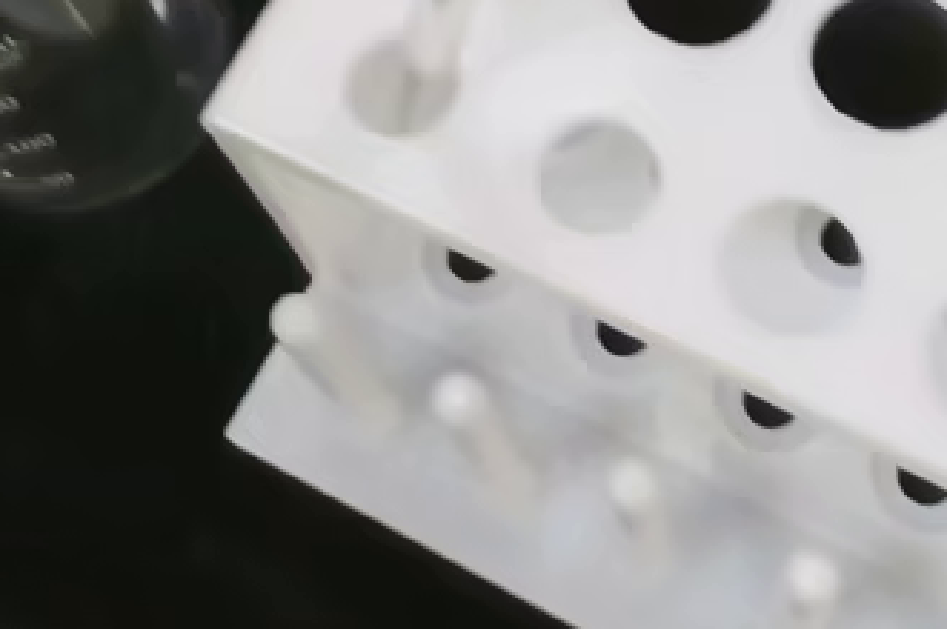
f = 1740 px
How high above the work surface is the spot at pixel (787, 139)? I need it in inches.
3.3 inches
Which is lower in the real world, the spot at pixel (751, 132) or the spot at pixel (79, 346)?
the spot at pixel (79, 346)
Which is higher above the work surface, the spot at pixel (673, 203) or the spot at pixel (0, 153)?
the spot at pixel (673, 203)
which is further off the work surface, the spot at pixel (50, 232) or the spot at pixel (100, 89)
the spot at pixel (100, 89)
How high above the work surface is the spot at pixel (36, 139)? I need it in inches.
1.5 inches
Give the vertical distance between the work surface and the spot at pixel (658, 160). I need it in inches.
3.3 inches
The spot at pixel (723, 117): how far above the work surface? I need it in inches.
3.3 inches
